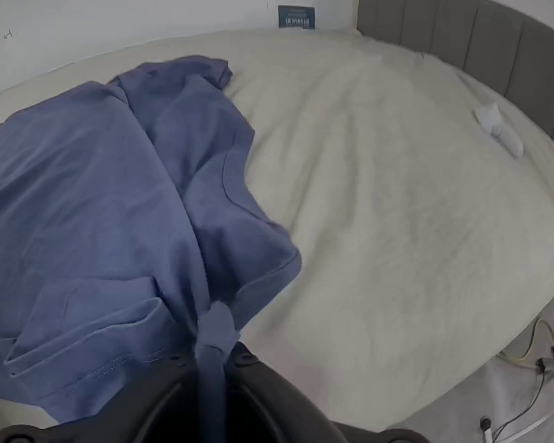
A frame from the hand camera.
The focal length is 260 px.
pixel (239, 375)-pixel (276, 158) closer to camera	pixel (239, 375)
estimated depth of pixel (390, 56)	23.5in
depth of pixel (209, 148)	8.7in
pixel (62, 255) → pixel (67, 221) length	1.3in
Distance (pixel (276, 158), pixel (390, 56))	24.9in
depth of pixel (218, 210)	6.7in
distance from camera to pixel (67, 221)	6.3in
